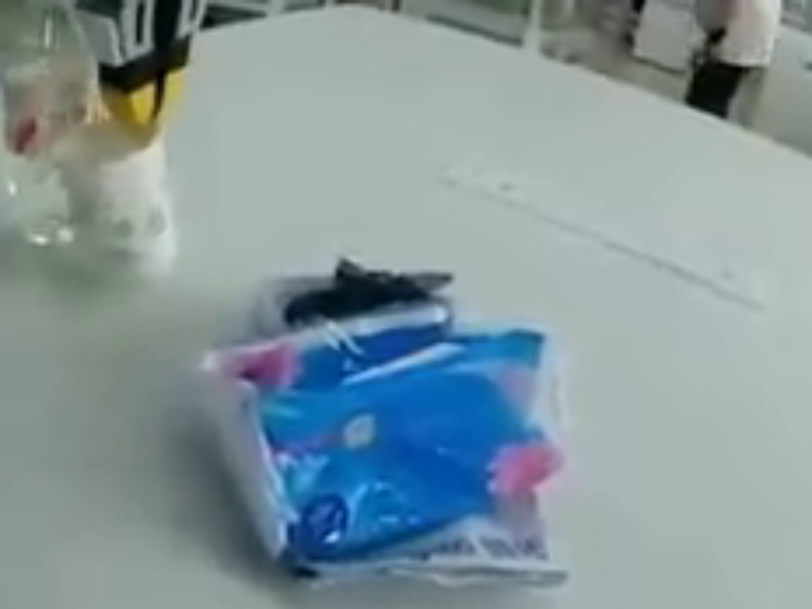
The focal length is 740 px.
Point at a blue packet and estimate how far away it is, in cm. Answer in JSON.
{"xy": [404, 449], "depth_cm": 29.3}
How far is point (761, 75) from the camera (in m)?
2.640
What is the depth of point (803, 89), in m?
2.567
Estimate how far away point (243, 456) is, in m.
0.278
